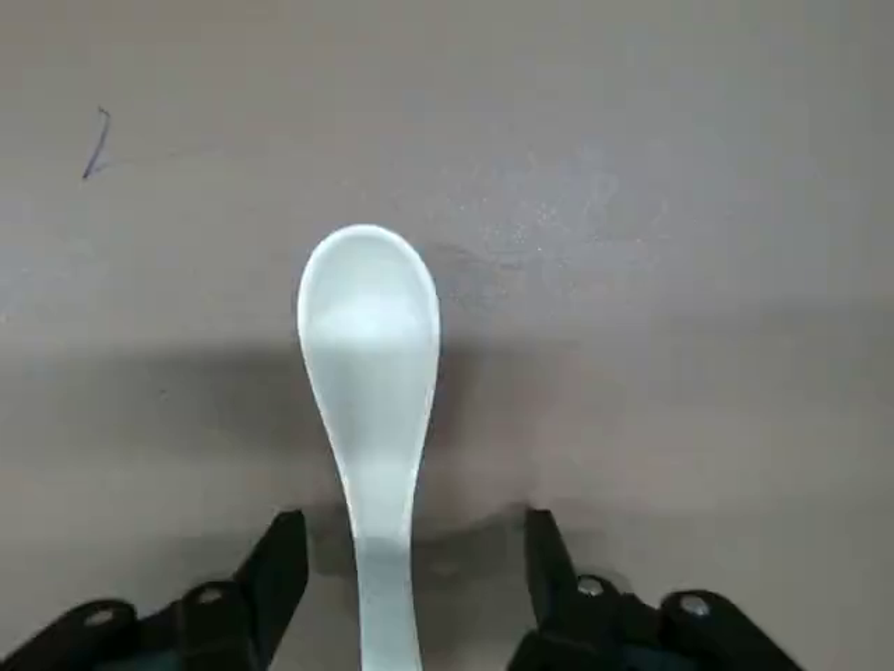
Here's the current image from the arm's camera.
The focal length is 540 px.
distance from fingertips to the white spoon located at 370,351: 54 millimeters.
